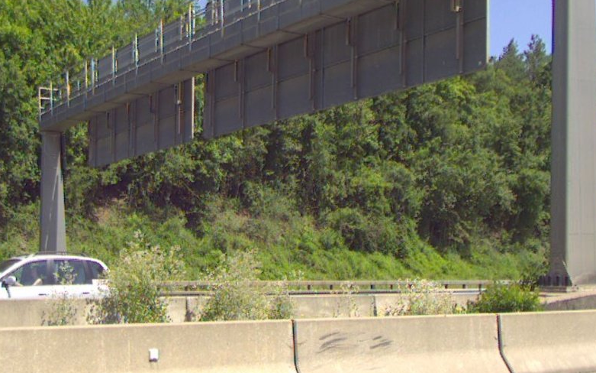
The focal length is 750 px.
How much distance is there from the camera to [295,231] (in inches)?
1827

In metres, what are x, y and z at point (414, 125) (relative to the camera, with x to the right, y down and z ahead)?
(7.90, -4.00, 56.56)

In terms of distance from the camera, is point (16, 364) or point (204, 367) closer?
point (16, 364)

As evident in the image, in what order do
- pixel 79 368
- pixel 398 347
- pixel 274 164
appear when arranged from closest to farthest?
pixel 79 368
pixel 398 347
pixel 274 164

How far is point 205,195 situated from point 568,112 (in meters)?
34.5

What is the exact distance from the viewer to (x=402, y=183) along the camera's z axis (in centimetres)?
5084

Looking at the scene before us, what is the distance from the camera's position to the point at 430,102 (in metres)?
54.5

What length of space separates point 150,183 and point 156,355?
128ft

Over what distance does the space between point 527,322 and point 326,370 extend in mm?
3885

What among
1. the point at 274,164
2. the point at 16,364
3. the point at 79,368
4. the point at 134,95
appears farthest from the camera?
the point at 274,164

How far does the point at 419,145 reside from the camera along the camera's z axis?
52948 millimetres

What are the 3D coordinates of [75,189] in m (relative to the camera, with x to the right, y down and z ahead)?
(-11.03, 0.05, 36.48)

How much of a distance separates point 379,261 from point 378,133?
11.2 meters

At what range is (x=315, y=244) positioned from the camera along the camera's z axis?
150 feet

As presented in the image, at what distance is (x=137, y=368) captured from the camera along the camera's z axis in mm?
6901

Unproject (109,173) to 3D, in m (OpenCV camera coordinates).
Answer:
(-9.53, -0.69, 37.44)

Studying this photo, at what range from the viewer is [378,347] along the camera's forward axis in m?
9.08

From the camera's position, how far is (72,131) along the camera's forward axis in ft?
122

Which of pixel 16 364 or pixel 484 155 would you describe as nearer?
pixel 16 364

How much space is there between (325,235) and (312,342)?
37684 mm

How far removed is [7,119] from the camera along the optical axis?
112 ft

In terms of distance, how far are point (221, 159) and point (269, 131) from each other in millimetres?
3437

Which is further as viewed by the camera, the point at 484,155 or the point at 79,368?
the point at 484,155
